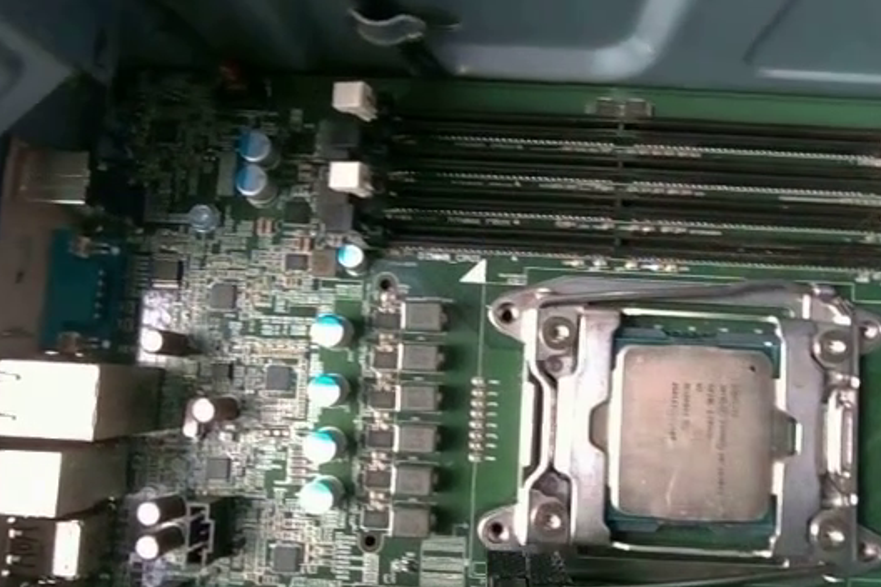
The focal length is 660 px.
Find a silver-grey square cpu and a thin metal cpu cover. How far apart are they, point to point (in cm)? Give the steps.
Silver-grey square cpu: at (694, 432), depth ~ 16.2 cm
Thin metal cpu cover: at (553, 419), depth ~ 16.5 cm
Difference in the image plane ~ 3.5 cm
Depth difference = 16.5 - 16.2 = 0.3 cm
Distance = sqrt(difference in the image plane**2 + depth difference**2) = sqrt(3.5**2 + 0.3**2) = 3.5 cm
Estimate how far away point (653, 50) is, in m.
0.163
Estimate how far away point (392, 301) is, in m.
0.172
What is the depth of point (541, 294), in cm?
17.0
